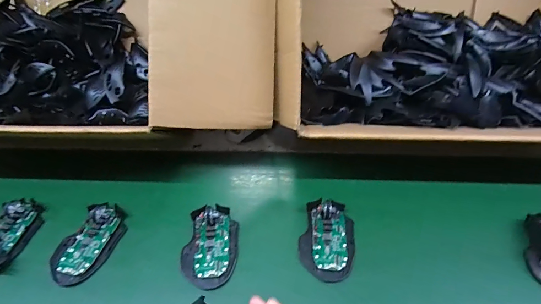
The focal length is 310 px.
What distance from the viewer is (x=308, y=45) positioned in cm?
57.2

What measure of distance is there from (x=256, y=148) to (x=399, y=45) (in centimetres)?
30.9

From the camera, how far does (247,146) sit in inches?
22.30

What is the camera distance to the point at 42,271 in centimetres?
40.4

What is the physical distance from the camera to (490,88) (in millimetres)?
521

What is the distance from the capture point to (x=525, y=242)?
16.31 inches

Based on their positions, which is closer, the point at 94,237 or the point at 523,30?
the point at 94,237

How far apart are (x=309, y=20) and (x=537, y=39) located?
0.401 meters

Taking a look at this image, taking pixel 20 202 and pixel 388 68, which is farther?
pixel 388 68

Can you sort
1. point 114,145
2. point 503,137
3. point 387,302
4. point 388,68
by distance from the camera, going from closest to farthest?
point 387,302, point 503,137, point 388,68, point 114,145

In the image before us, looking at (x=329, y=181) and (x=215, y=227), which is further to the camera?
(x=329, y=181)

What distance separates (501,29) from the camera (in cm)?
55.4

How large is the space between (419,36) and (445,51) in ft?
0.188

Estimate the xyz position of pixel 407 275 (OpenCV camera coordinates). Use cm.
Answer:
(18.2, 16.4, 40.7)

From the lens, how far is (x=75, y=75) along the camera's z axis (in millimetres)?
546

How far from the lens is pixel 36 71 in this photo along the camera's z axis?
1.687 feet

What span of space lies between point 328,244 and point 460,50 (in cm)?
42.1

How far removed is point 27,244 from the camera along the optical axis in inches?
17.05

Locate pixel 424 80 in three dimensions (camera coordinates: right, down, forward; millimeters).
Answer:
(273, -127, 541)

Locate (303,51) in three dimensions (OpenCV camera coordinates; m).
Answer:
(0.060, -0.181, 0.552)

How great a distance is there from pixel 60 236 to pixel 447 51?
680mm

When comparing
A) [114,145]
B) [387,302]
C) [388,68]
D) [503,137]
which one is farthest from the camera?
[114,145]

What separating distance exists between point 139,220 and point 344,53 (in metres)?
0.457
